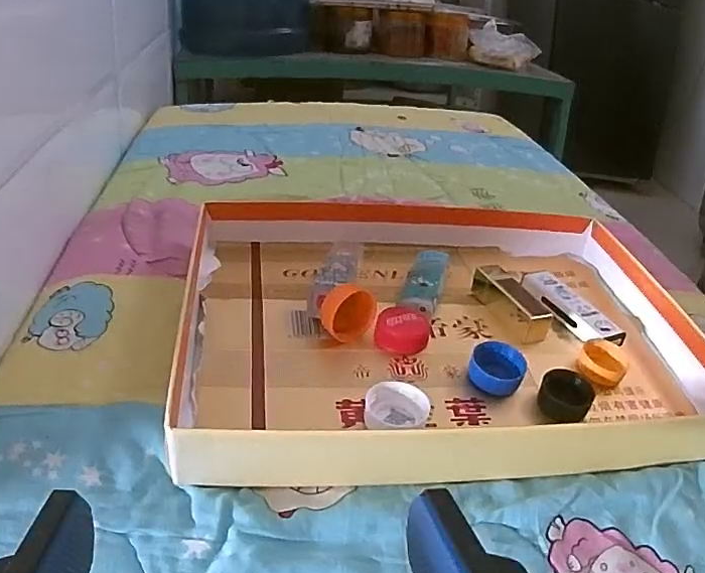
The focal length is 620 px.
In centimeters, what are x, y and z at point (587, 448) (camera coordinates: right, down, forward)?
(10.8, 7.0, 25.8)

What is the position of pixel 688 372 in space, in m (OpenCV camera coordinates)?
(0.208, 0.047, 0.337)

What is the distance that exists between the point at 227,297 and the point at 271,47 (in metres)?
0.899

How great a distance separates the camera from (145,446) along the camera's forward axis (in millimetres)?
256

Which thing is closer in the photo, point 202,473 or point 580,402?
point 202,473

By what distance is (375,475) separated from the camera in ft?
0.812

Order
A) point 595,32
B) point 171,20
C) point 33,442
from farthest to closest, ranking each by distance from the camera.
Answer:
point 595,32 > point 171,20 > point 33,442

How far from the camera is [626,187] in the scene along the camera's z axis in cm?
232.9

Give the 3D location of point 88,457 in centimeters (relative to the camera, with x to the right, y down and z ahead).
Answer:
(-11.5, 7.5, 24.5)

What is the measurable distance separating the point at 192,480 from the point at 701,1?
2.576 meters

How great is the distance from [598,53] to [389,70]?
4.322ft

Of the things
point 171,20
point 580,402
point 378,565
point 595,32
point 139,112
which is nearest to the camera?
point 378,565

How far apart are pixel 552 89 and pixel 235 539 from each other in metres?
1.183

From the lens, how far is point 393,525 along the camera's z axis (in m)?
0.234

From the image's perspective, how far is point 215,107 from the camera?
2.603 feet

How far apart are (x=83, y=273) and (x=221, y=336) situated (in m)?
0.129

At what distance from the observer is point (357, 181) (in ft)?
1.833

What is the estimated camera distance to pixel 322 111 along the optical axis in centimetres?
79.4

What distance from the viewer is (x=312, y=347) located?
0.324 m

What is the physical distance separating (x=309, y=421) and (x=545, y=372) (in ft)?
0.454

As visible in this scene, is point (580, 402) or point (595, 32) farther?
point (595, 32)

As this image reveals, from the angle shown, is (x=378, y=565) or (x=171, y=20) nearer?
(x=378, y=565)

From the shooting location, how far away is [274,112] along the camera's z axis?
0.775m
